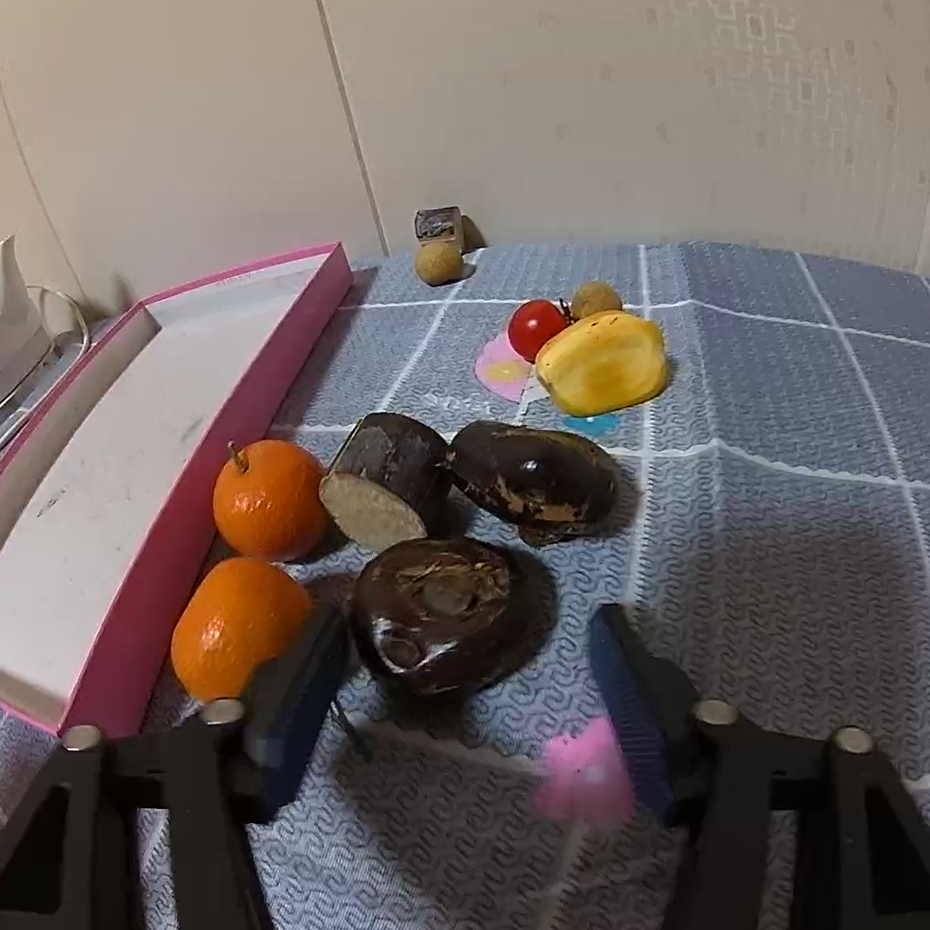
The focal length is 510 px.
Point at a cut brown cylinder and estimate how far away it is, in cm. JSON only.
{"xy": [383, 490], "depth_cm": 13.4}
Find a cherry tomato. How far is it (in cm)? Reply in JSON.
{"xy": [539, 319], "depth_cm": 19.8}
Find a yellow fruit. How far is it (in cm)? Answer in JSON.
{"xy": [607, 364], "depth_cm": 17.7}
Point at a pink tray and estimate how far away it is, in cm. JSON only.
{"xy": [58, 587], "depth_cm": 16.9}
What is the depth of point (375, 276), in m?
0.314
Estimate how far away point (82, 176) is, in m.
0.320
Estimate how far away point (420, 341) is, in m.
0.240
